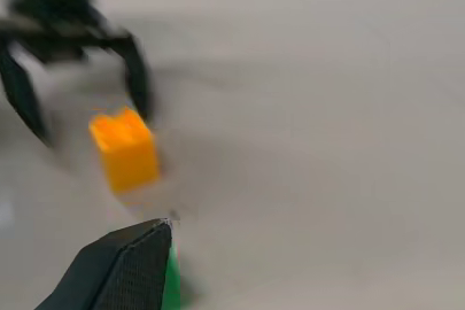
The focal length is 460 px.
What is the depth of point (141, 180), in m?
0.29
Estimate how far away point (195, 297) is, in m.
0.23
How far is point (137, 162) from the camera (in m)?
0.28
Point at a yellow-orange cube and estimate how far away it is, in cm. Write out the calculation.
Pixel: (123, 138)
Opposite edges: (115, 116), (140, 185)
Size in pixels = sqrt((140 - 115)**2 + (185 - 116)**2) = 73 px
Real size ~ 4.5 cm
Depth = focal length * real size / size in pixels = 460 * 4.5 / 73 = 28.4 cm
